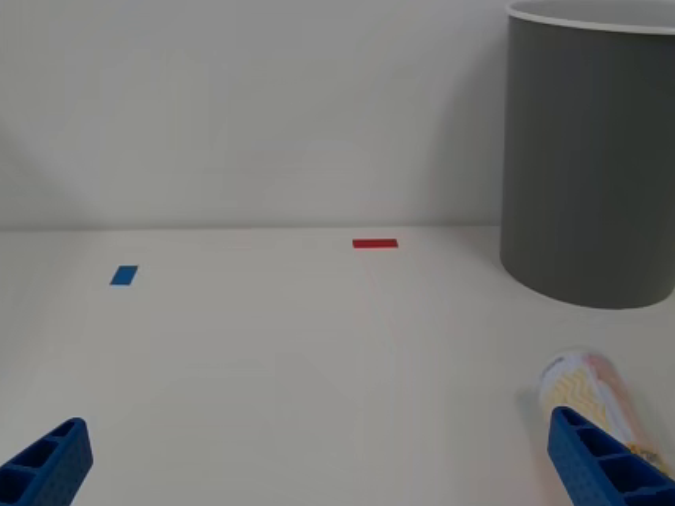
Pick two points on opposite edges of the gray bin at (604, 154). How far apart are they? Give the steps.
Real span ≈ 28.2 cm
Edges: (600, 305), (611, 0)
Span in the image = √((611 - 600)² + (305 - 0)²) = 305 px
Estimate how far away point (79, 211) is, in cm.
66.5
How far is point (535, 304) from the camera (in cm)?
53.8
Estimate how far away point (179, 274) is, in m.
0.591
